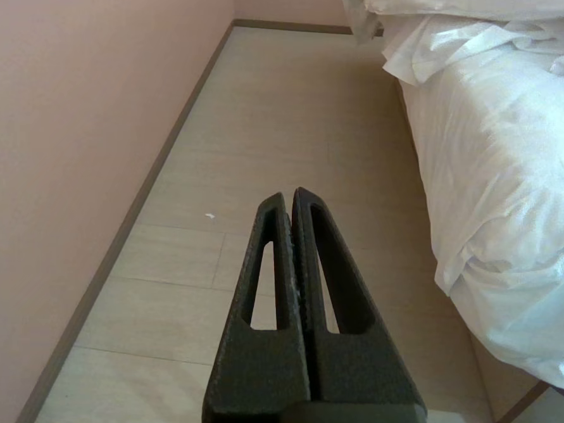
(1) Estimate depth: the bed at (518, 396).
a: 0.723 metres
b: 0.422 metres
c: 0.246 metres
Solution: a
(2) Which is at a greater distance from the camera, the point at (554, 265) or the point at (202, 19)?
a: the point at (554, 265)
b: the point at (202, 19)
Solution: b
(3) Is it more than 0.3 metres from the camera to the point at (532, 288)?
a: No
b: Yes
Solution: b
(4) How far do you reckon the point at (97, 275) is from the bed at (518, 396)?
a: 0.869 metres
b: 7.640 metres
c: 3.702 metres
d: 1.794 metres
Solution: a
